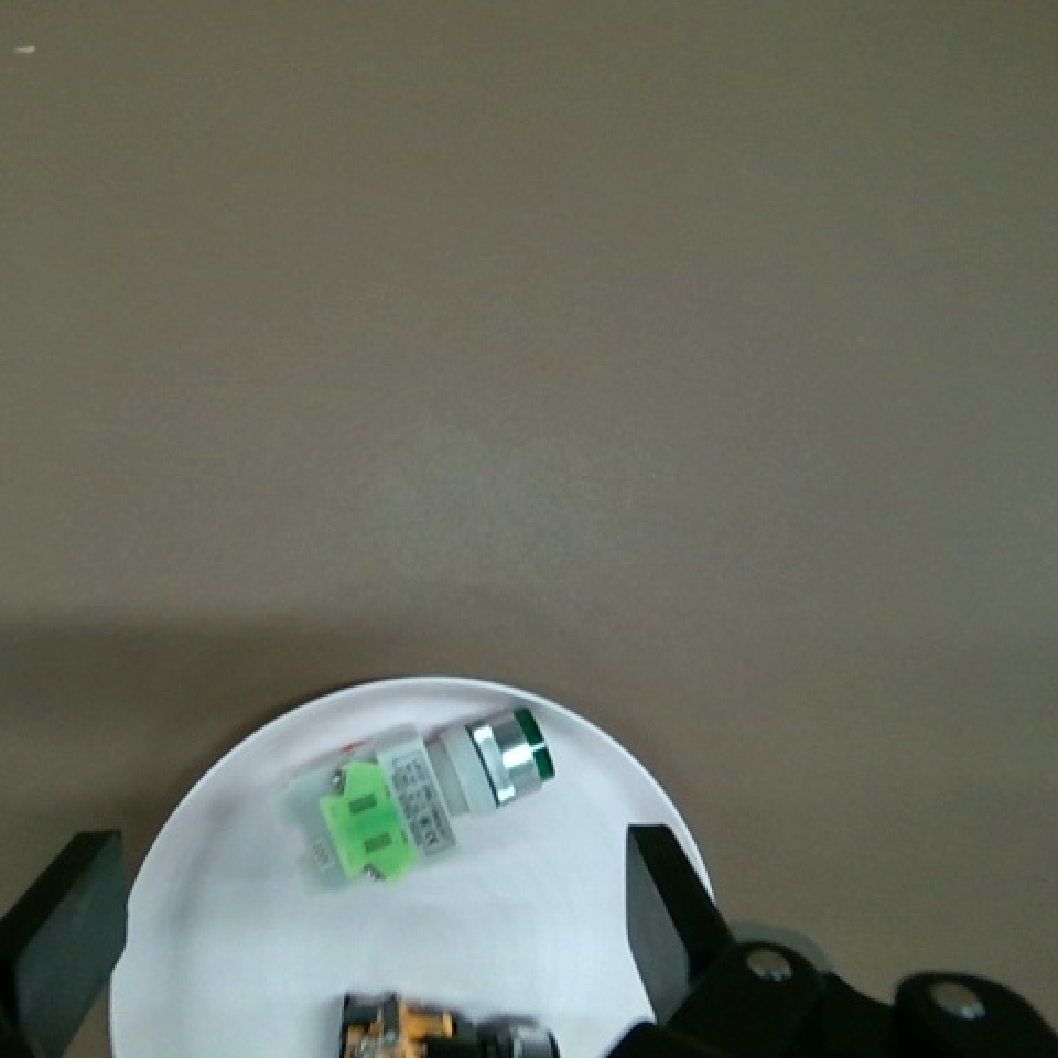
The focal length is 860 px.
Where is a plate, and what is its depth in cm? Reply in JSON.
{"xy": [241, 959], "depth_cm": 26.3}
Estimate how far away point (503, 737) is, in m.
0.252
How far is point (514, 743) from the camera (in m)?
0.251
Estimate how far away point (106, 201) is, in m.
0.273
